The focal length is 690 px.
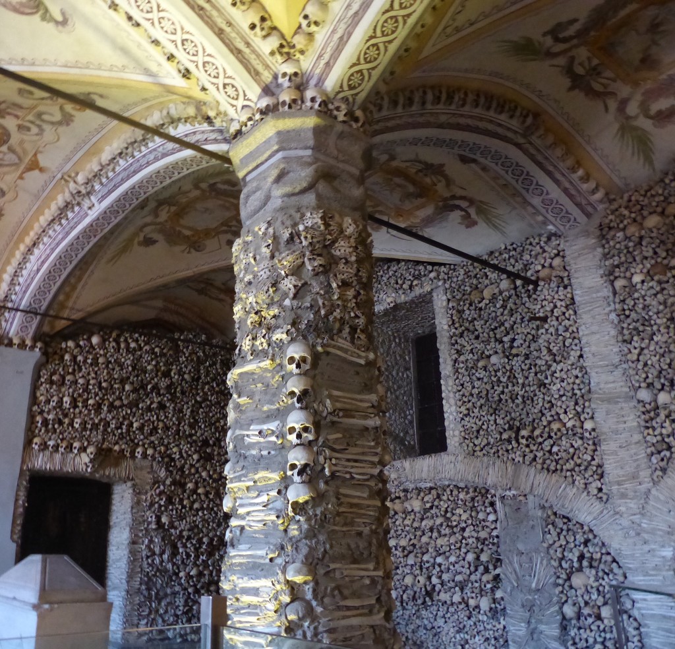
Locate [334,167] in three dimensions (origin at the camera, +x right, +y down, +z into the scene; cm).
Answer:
(-1, -70, 309)

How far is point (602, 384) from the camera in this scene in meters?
4.63

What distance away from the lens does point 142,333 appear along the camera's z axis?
21.7 feet

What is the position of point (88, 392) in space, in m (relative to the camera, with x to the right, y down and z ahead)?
(-2.24, 0.61, 6.24)

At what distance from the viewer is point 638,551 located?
4.18 metres

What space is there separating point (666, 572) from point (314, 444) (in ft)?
8.59

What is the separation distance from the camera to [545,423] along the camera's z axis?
491 centimetres

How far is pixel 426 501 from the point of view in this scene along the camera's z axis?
5.55m

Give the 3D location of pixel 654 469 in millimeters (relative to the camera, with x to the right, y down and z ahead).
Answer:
(1936, 883, 4223)

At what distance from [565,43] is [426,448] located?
349 centimetres

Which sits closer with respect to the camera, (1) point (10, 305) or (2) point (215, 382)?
(1) point (10, 305)

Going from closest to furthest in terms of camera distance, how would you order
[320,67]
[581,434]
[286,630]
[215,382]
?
[286,630] < [320,67] < [581,434] < [215,382]

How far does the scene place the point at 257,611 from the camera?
2541mm

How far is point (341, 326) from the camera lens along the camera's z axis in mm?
2848

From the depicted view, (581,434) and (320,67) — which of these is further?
(581,434)

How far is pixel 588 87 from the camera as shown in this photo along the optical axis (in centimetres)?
443

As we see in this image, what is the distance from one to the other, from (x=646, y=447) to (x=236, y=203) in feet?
11.4

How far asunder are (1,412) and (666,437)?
16.3 ft

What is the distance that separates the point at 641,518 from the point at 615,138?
2476mm

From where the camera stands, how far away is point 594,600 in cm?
434

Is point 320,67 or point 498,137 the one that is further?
point 498,137

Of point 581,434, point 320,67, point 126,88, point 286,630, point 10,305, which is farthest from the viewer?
point 10,305

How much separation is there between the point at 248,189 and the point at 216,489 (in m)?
4.30
